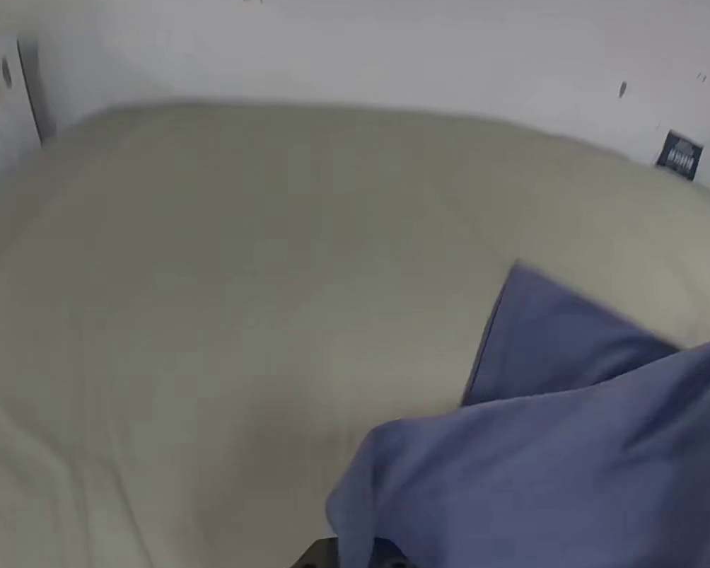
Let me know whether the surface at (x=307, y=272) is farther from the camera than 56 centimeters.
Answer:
no
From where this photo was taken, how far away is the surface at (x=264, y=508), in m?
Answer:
The range from the camera to the surface at (x=264, y=508) is 0.208 meters.
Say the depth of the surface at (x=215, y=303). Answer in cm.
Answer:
Along the camera's viewing axis, the surface at (x=215, y=303) is 33.6 centimeters out.
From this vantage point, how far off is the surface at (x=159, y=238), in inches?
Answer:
Along the camera's viewing axis, the surface at (x=159, y=238) is 16.2 inches out.
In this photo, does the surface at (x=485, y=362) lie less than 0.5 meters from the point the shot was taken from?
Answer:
yes
